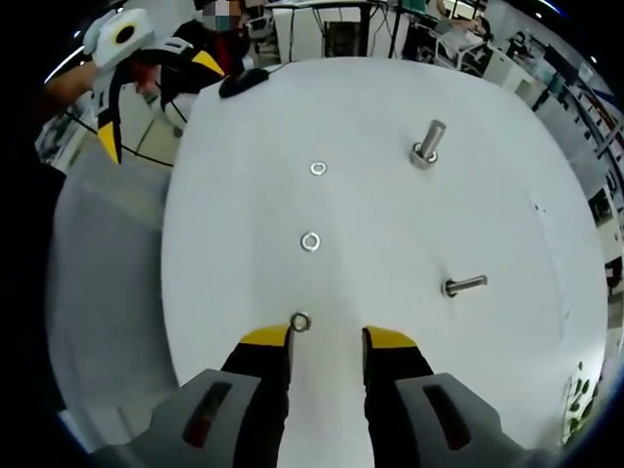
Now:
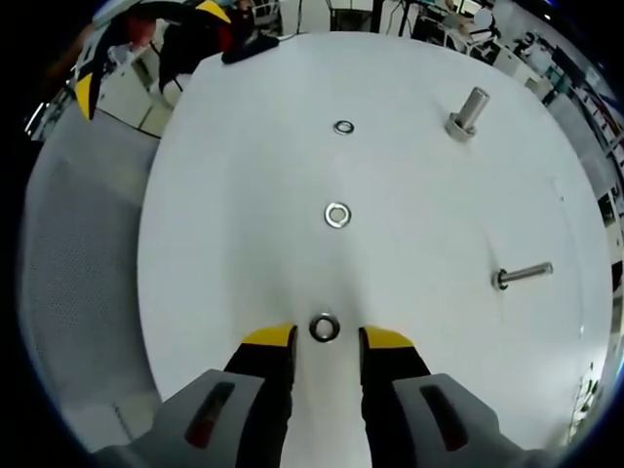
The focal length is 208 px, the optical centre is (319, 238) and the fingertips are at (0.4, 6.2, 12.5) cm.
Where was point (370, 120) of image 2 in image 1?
[342, 157]
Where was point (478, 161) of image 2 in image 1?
[437, 185]
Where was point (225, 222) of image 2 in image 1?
[230, 247]
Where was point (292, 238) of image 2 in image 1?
[279, 259]
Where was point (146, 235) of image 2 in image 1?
[167, 256]
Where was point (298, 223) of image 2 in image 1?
[283, 248]
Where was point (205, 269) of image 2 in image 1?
[217, 282]
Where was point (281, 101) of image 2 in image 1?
[269, 142]
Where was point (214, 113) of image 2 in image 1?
[217, 151]
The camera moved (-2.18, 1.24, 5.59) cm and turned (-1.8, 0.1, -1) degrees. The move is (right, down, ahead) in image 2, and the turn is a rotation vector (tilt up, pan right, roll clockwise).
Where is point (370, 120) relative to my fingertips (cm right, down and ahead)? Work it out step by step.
Same point in image 1: (342, 157)
Lens distortion: too large to triangulate
Depth by eye ≈ 17.4 cm
Right of the camera ≈ 5.0 cm
Down from the camera ≈ -11.6 cm
Offset = (right, down, depth) - fingertips = (5.0, -11.6, 17.4) - (0.4, 6.2, 12.5) = (4.6, -17.8, 4.9) cm
If I closed now, would that point be between the fingertips? no
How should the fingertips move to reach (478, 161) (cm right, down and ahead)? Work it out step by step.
Same point in image 1: (437, 185)
Lens distortion: too large to triangulate
Depth by eye ≈ 16.2 cm
Right of the camera ≈ 17.0 cm
Down from the camera ≈ -8.3 cm
Offset = (right, down, depth) - fingertips = (17.0, -8.3, 16.2) - (0.4, 6.2, 12.5) = (16.6, -14.5, 3.7) cm
If I closed now, would that point be between the fingertips? no
